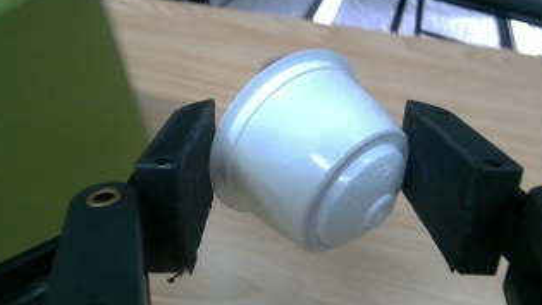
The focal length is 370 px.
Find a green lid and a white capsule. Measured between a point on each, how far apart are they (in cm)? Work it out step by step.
Green lid: pixel (0, 88), depth ~ 11.7 cm
White capsule: pixel (312, 161), depth ~ 8.2 cm
Gap in the image plane ~ 9.6 cm
Depth gap = 11.7 - 8.2 = 3.5 cm
Total distance = sqrt(gap in the image plane**2 + depth gap**2) = sqrt(9.6**2 + 3.5**2) = 10.2 cm
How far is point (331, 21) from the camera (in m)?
1.530
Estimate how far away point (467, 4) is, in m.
0.830
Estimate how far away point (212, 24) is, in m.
0.356
